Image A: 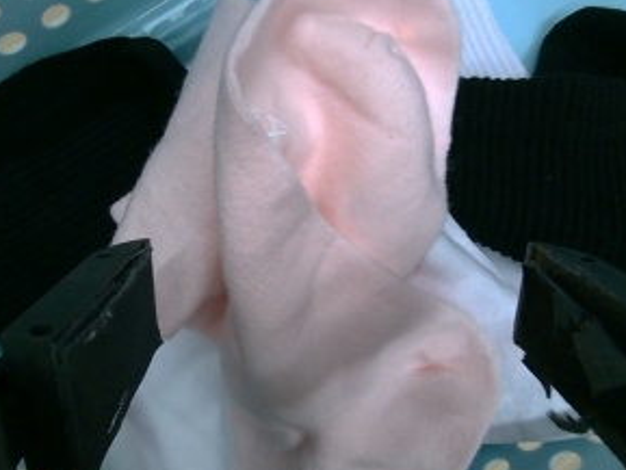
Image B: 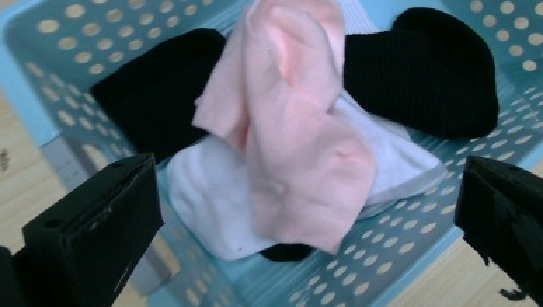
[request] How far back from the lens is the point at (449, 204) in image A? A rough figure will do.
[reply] 5 in.
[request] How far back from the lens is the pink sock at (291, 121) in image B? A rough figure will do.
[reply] 7 in.
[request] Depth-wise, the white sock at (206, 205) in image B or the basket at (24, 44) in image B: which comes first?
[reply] The basket.
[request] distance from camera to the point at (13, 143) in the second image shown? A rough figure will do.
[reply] 8 in.
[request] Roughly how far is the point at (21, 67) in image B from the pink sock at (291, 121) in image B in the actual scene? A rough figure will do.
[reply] 5 in.
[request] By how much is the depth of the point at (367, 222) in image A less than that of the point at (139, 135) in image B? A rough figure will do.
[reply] 4 in.
